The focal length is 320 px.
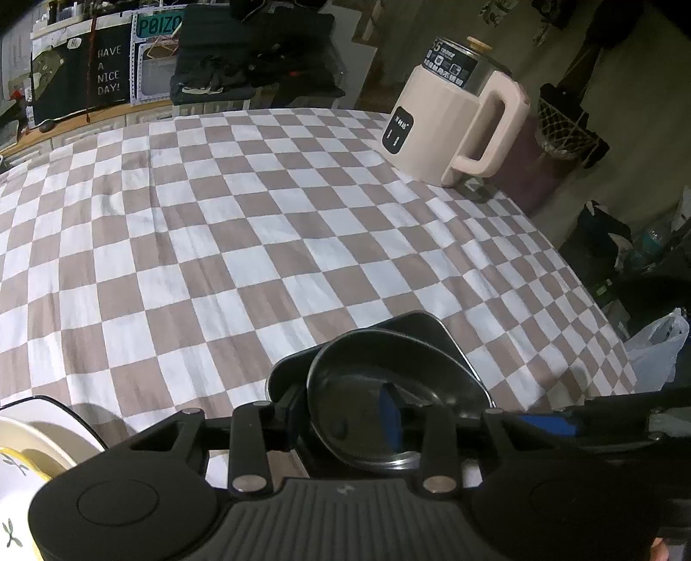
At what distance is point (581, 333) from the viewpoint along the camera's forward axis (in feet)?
1.234

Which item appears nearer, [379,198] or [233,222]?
[233,222]

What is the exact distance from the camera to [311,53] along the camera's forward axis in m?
1.400

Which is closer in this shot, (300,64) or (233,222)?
(233,222)

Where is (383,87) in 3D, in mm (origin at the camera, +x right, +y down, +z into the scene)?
(339, -1951, 2252)

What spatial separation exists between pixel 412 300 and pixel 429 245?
93mm

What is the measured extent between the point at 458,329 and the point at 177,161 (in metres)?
0.373

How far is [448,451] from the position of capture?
72mm

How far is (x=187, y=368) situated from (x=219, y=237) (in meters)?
0.131

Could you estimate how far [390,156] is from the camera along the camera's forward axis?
1.445ft

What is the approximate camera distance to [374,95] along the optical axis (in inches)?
86.31

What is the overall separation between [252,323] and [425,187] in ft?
1.072

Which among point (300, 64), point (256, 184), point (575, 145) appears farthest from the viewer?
point (300, 64)

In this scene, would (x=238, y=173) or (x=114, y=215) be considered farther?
(x=238, y=173)

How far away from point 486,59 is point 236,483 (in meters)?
0.480

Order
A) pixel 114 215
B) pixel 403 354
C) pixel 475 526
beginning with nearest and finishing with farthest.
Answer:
pixel 475 526
pixel 403 354
pixel 114 215

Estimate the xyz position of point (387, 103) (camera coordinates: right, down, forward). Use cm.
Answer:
(36.3, -175.1, 223.9)

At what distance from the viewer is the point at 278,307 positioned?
0.259m

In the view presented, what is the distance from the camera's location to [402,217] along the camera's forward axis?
14.73 inches

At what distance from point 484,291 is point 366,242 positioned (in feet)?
0.473

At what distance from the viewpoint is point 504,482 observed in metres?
0.056

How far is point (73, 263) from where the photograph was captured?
8.46 inches

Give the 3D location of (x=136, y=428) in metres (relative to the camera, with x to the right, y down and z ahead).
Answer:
(-0.137, 0.075, 0.173)
